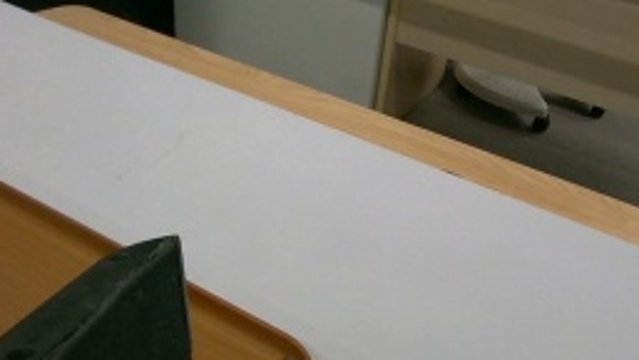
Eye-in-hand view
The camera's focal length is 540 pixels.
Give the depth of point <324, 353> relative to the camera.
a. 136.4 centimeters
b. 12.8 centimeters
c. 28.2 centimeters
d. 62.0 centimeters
c. 28.2 centimeters
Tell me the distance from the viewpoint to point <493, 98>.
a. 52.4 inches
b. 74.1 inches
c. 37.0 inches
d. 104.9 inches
b. 74.1 inches
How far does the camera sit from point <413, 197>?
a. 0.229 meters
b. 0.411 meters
b. 0.411 meters
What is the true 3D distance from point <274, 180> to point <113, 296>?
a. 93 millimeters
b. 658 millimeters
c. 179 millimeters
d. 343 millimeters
d. 343 millimeters
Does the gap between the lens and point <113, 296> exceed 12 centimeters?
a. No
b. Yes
a. No
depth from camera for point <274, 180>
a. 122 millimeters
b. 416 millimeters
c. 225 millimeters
b. 416 millimeters
